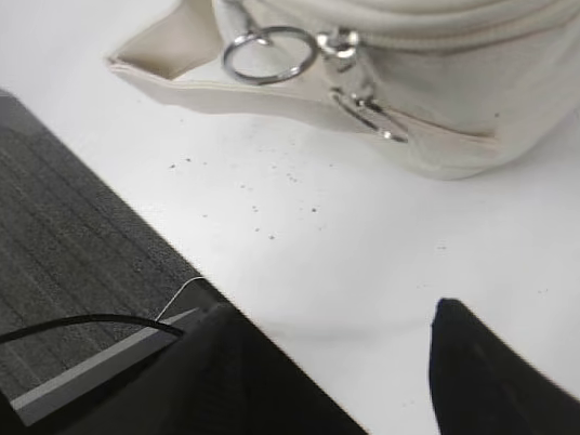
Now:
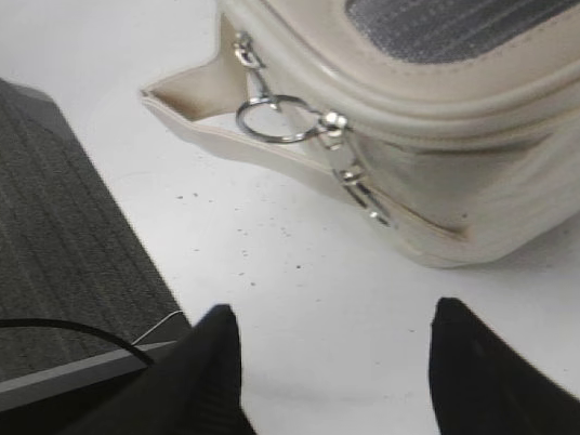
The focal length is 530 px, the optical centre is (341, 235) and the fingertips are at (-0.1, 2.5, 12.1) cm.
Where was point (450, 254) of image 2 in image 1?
[475, 163]
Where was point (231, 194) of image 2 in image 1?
[225, 151]
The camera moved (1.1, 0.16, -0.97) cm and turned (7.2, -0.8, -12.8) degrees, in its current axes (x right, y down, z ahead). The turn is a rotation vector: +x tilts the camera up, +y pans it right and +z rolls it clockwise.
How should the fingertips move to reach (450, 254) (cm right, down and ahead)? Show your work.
Same point in image 1: (475, 163)
Lens distortion: small
With the camera's turn undone = (475, 163) rotated by (-7.2, 0.8, 12.8) degrees = (487, 261)
Shift in x = 487 - 450 = 37 px
Pixels from centre = 487 - 341 = 146 px
Depth = (focal length * move right - pixels from centre * move ahead) / shift = (530 * 1.1 - 146 * (-0.97)) / 37 = (583 - (-141.62)) / 37 = 724.62 / 37 = 19.6 cm
Right of the camera = (x - centre x) * depth / focal length = (450 - 341) * 19.6 / 530 = 4.0 cm
Down from the camera = (y - centre y) * depth / focal length = (254 - 235) * 19.6 / 530 = 0.7 cm
Offset = (right, down, depth) - fingertips = (4.0, 0.7, 19.6) - (-0.1, 2.5, 12.1) = (4.1, -1.8, 7.5) cm
If I closed now, would that point be between the fingertips? no
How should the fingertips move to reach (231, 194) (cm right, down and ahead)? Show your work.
Same point in image 1: (225, 151)
Lens distortion: small, but the point shifts too little to triangulate reliably
Estimated depth: about 28.2 cm
Right of the camera = (x - centre x) * depth / focal length = (231 - 341) * 28.2 / 530 = -5.9 cm
Down from the camera = (y - centre y) * depth / focal length = (194 - 235) * 28.2 / 530 = -2.2 cm
Offset = (right, down, depth) - fingertips = (-5.9, -2.2, 28.2) - (-0.1, 2.5, 12.1) = (-5.8, -4.7, 16.1) cm
If I closed now, would that point be between the fingertips? no
